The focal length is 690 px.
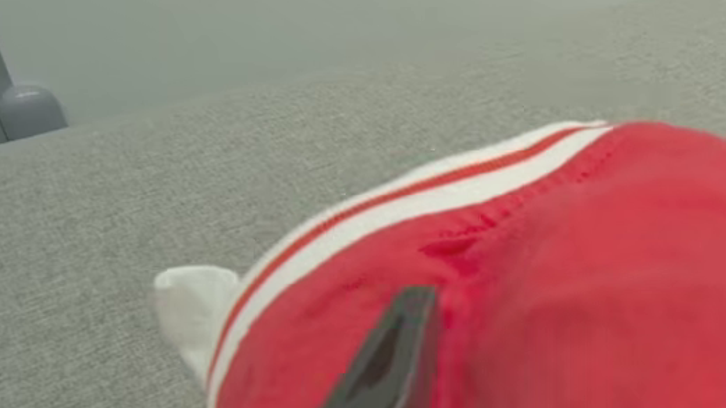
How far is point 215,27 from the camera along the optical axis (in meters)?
0.639

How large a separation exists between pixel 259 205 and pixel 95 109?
0.422m

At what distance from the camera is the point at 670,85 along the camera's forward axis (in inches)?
13.16

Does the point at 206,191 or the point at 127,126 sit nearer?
the point at 206,191

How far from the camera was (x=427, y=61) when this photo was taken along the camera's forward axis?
36.8 centimetres

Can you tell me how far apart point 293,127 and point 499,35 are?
0.157 m

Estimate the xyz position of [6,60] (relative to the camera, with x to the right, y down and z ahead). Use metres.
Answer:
(-0.259, -0.104, 0.584)

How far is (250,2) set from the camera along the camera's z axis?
64.4 centimetres

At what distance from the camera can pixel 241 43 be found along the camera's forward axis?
0.659 m

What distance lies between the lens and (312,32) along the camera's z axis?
0.687 m

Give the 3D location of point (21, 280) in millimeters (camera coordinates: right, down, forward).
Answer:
(-101, 24, 231)

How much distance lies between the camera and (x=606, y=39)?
1.280 ft

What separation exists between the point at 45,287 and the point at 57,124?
425 millimetres

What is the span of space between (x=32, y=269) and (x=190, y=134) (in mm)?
95

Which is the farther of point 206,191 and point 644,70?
point 644,70

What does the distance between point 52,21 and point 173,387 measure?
18.28 inches

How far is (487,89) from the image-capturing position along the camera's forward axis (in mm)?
332

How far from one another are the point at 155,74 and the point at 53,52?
76mm

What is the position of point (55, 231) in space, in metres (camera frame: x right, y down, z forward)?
(-0.099, 0.010, 0.252)

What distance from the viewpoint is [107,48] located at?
24.02 inches
